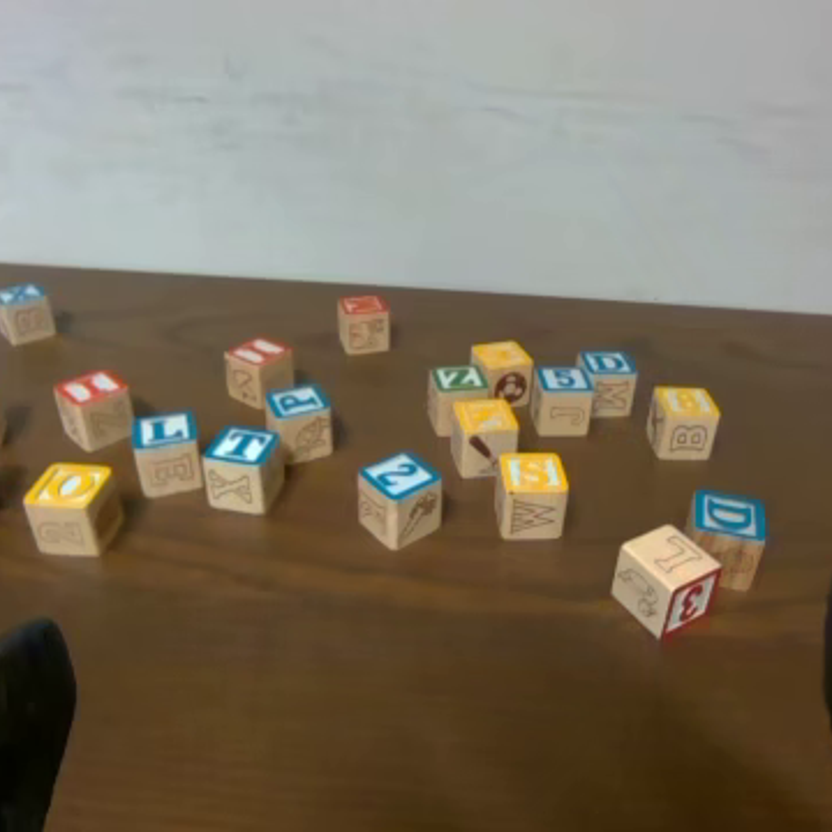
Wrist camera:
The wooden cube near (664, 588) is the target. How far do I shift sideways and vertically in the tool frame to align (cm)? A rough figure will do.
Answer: right 9 / down 12
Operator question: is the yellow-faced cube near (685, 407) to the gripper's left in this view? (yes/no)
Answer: no
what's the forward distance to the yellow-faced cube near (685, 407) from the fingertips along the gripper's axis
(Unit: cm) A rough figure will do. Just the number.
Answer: 30
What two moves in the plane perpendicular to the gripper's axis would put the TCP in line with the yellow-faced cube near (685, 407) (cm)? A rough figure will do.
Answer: right 13 / down 10
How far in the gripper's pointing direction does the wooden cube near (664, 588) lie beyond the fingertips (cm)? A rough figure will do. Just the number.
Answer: 17
